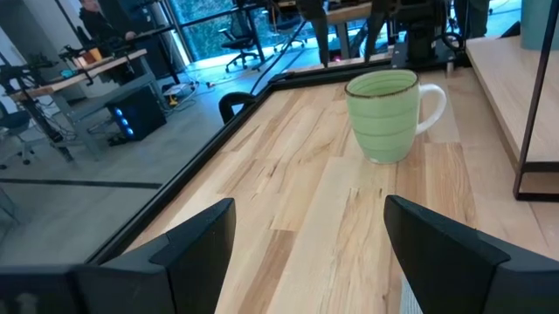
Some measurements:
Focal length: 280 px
what's the forward distance to the handle at x=430, y=120 from the fingertips along the gripper's pointing direction
=> About 275 millimetres
how much left or right till im lined up with the light green mug at x=395, y=118
=> 118 millimetres to the right
Left or right: where is the handle at x=430, y=120 relative to the jaws?
=> Right
Please estimate how far the light green mug at x=395, y=118 lies ahead of the gripper tips along its pointing axis.
=> About 223 millimetres
